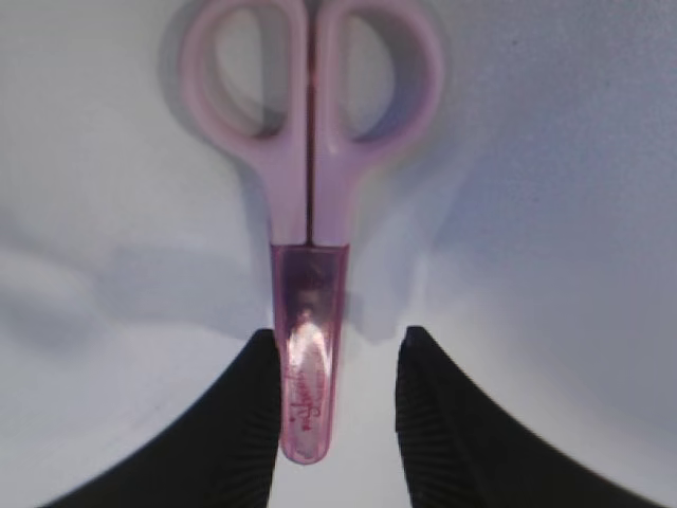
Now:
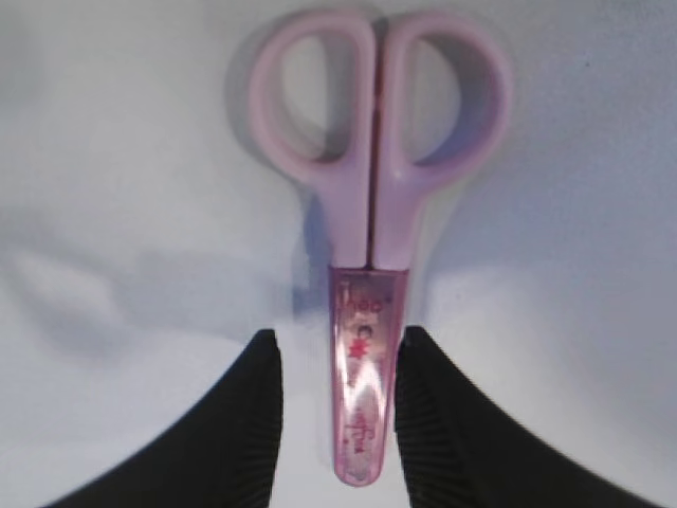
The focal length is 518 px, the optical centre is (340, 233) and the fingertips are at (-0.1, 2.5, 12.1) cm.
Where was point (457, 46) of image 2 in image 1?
[388, 22]
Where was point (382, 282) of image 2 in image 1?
[323, 258]
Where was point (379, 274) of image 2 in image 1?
[319, 251]
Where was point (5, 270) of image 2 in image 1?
out of view
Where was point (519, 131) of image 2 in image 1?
[451, 110]
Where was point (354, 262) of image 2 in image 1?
[295, 239]
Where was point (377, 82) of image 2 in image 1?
[310, 57]
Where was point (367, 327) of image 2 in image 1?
[309, 304]
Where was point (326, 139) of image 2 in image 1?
[264, 114]
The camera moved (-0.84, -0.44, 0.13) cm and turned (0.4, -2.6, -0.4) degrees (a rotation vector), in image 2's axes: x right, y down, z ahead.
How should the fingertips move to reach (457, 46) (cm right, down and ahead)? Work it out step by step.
Match in image 1: (388, 22)
Lens distortion: small
Without the rotation = (388, 22) rotated by (-0.4, 2.6, 0.4) degrees = (413, 26)
Parallax in x = 413 - 457 = -44 px
Pixels from centre = 413 - 340 = 73 px
Depth = (focal length * move right - pixels from centre * move ahead) / parallax = (518 * (-0.84) - 73 * 0.13) / (-44) = (-435.12 - 9.49) / (-44) = -444.61 / (-44) = 10.1 cm
Right of the camera = (x - centre x) * depth / focal length = (457 - 340) * 10.1 / 518 = 2.3 cm
Down from the camera = (y - centre y) * depth / focal length = (46 - 233) * 10.1 / 518 = -3.6 cm
From the fingertips = (right, down, depth) - fingertips = (2.3, -3.6, 10.1) - (-0.1, 2.5, 12.1) = (2.4, -6.1, -2.0) cm
Is that point where the fingertips would close? no
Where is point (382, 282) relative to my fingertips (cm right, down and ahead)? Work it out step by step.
Match in image 1: (323, 258)
Lens distortion: small
Without the rotation = (323, 258) rotated by (-0.4, 2.6, 0.4) degrees = (346, 262)
Parallax in x = 346 - 382 = -36 px
Pixels from centre = 346 - 340 = 6 px
Depth = (focal length * move right - pixels from centre * move ahead) / parallax = (518 * (-0.84) - 6 * 0.13) / (-36) = (-435.12 - 0.78) / (-36) = -435.9 / (-36) = 12.1 cm
Right of the camera = (x - centre x) * depth / focal length = (382 - 340) * 12.1 / 518 = 1.0 cm
Down from the camera = (y - centre y) * depth / focal length = (282 - 233) * 12.1 / 518 = 1.1 cm
From the fingertips = (right, down, depth) - fingertips = (1.0, 1.1, 12.1) - (-0.1, 2.5, 12.1) = (1.1, -1.4, 0.0) cm
Is that point where the fingertips would close? maybe
